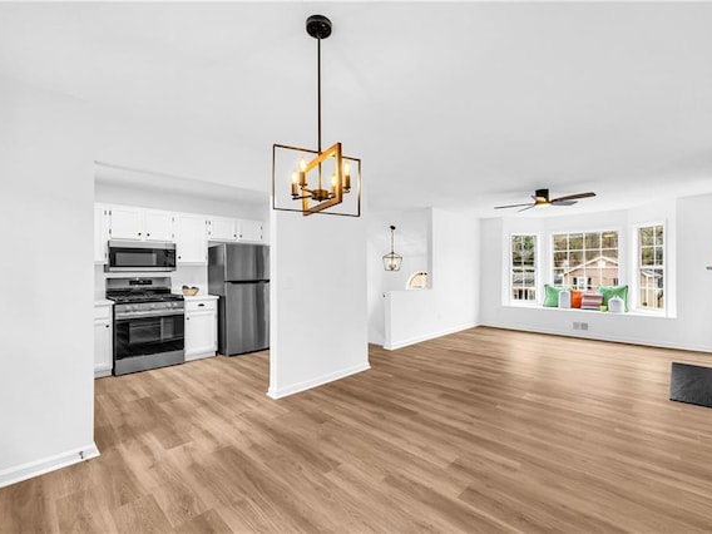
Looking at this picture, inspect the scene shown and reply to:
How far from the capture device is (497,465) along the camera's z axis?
2459 millimetres

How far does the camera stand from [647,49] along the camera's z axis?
1.97 m

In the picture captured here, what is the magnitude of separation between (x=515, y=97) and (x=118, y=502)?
11.7 feet

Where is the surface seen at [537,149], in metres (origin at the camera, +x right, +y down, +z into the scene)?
(1.82, -1.18, 3.67)

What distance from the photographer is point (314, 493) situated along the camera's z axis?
220 centimetres

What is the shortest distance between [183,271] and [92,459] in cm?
362

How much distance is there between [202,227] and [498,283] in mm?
6046

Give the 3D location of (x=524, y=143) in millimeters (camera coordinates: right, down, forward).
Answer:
(1614, -1179, 3492)

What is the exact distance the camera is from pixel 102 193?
5.07 m

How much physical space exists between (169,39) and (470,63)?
1661 millimetres

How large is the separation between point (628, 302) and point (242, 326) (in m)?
6.85

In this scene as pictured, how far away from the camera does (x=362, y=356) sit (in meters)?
4.71

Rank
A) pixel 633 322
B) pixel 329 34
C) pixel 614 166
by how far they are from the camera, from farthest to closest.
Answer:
pixel 633 322
pixel 614 166
pixel 329 34

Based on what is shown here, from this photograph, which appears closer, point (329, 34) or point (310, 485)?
point (329, 34)

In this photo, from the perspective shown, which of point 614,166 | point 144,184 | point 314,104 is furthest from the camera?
point 144,184

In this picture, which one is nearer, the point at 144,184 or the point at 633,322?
the point at 144,184

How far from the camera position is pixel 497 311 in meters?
8.03

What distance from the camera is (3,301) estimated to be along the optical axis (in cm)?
241

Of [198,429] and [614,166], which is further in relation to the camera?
[614,166]

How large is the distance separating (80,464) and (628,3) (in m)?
4.13

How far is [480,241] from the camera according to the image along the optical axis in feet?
27.3

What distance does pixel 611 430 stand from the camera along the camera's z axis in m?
2.95

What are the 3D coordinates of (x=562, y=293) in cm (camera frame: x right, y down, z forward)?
(418, 55, 738)
